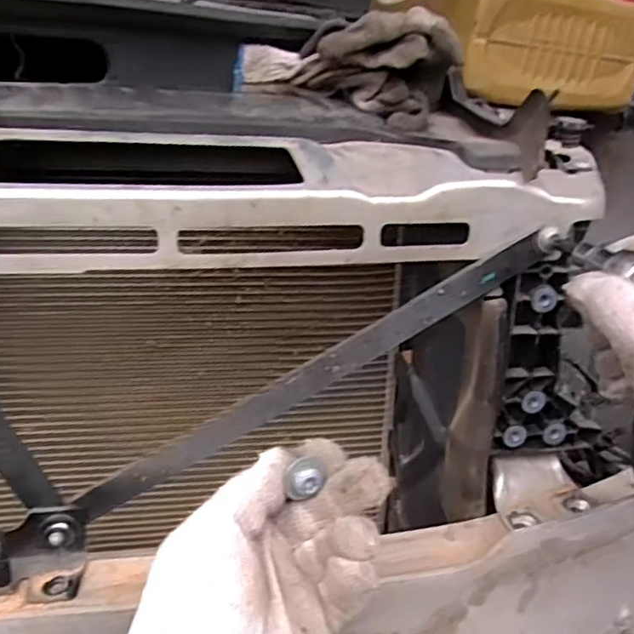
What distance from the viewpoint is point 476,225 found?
1.301 feet

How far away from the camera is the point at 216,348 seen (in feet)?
1.617

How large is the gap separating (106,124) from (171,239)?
0.451ft

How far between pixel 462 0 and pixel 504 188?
0.826ft

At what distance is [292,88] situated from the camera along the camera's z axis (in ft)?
1.645

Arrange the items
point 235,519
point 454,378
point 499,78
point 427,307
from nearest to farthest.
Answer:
point 235,519 → point 427,307 → point 454,378 → point 499,78

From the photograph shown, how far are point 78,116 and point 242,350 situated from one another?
0.207 meters

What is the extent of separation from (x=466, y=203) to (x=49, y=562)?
0.336 metres

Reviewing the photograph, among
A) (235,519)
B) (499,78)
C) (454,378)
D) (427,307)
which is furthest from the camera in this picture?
(499,78)

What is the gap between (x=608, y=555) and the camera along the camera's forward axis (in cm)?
44.2

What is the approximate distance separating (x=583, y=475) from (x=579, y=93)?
38.0 cm

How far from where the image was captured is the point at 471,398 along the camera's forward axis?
0.440m

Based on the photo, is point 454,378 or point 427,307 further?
point 454,378

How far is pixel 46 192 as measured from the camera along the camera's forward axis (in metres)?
0.331

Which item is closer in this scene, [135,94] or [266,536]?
[266,536]

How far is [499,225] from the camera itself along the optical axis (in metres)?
0.398

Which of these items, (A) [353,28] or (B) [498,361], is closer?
(B) [498,361]

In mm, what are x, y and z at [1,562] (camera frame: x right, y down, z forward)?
(-174, 135, 345)

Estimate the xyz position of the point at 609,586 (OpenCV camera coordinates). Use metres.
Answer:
(0.218, 0.201, 0.465)

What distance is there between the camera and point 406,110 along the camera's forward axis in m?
0.476

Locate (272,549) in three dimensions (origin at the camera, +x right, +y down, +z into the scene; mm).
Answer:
(-21, 110, 296)

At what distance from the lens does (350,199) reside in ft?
1.212

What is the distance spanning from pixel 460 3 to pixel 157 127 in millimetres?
302
